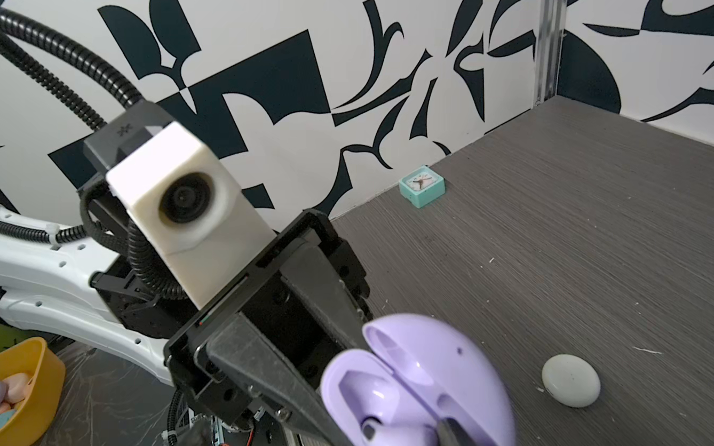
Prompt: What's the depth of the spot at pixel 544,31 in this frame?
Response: 76.5 cm

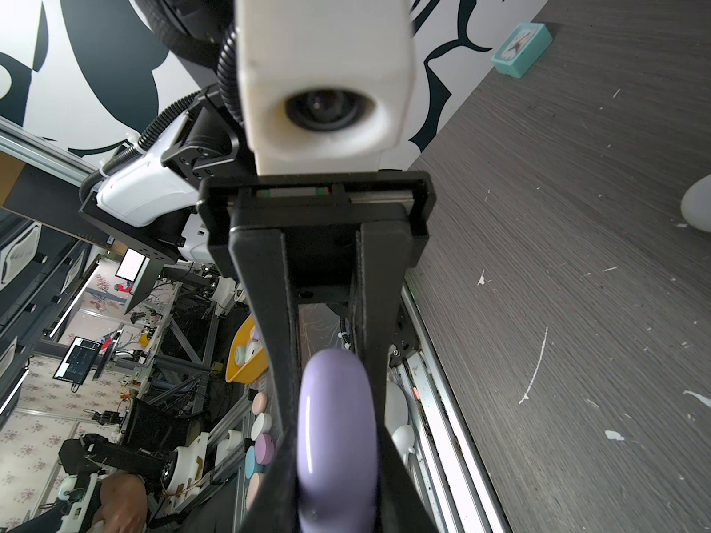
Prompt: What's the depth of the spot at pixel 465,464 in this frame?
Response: 33.1 cm

